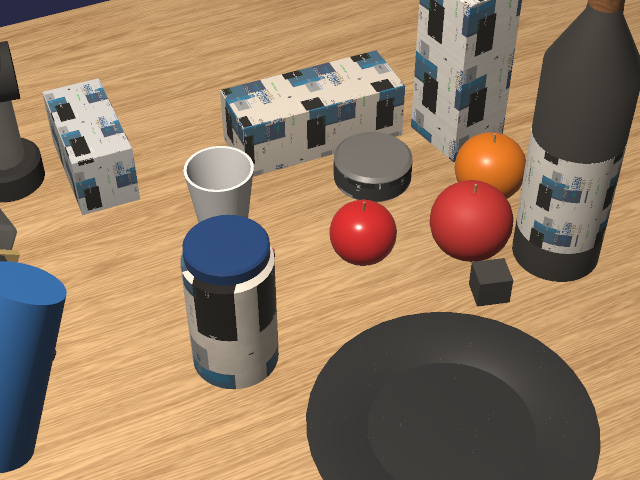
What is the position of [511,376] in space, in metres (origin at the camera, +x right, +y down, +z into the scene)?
(0.175, 0.125, 1.018)

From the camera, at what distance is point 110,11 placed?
1.462 meters

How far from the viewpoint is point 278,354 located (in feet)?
3.394

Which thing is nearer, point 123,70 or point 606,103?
point 606,103

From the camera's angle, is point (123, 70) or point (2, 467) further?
point (123, 70)

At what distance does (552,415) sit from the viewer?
3.226 ft

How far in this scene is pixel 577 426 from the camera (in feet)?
3.186

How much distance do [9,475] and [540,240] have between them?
537mm

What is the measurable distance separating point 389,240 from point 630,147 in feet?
1.126

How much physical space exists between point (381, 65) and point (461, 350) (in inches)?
14.74

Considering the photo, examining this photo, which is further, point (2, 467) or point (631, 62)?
point (631, 62)

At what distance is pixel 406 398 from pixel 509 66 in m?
0.402

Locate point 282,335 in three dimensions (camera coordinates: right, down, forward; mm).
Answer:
(-36, 91, 1063)

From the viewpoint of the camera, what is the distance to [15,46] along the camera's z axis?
1.406 meters

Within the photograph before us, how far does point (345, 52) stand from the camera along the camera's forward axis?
4.574ft

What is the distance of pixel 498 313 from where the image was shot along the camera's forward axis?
1082mm

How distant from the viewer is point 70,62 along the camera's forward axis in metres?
1.381
